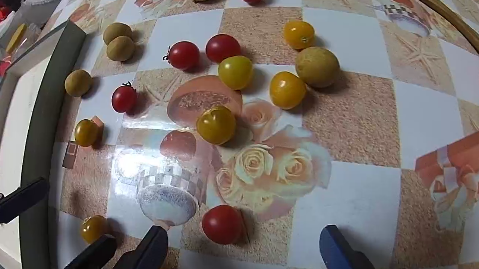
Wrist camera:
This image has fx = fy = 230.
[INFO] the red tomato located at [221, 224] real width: 2.1cm
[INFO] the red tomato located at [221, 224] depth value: 11.4cm
